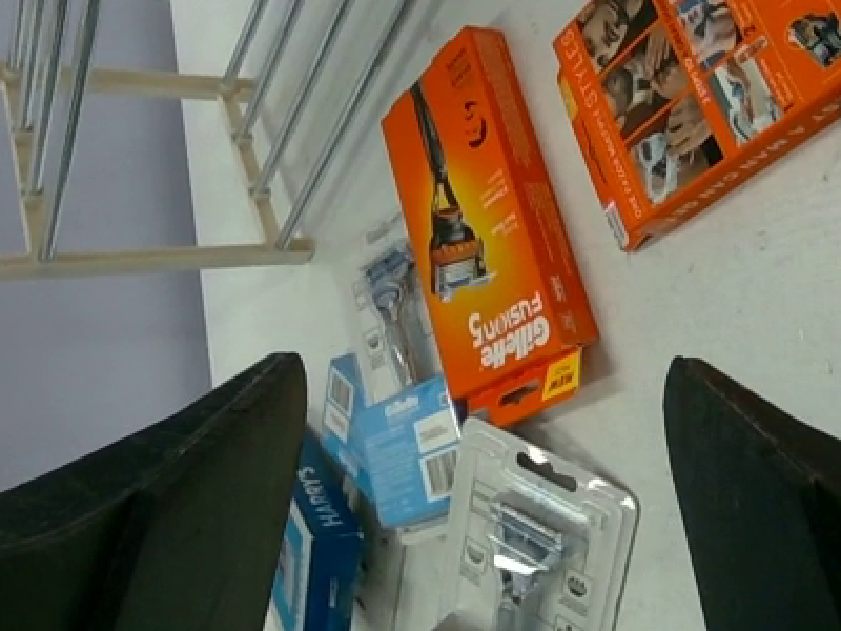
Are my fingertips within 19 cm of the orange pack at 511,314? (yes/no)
no
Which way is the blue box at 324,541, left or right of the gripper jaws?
The blue box at 324,541? left.
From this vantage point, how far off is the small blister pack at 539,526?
Approximately 39.9 cm.
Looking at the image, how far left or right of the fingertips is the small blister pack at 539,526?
That's 2.9 cm right.
